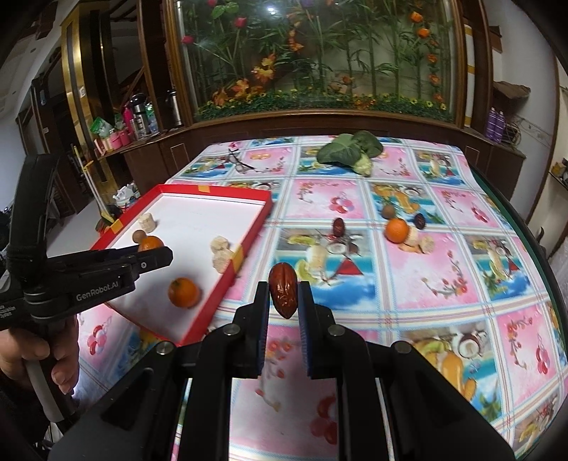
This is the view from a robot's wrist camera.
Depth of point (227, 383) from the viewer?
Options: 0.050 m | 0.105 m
0.050 m
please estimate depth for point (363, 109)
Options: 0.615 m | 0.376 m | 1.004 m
1.004 m
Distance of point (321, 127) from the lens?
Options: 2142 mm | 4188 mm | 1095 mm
1095 mm
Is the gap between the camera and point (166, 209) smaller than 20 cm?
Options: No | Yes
No
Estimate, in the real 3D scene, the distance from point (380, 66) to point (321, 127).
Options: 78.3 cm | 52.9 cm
52.9 cm
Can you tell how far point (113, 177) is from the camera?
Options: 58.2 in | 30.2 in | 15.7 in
58.2 in
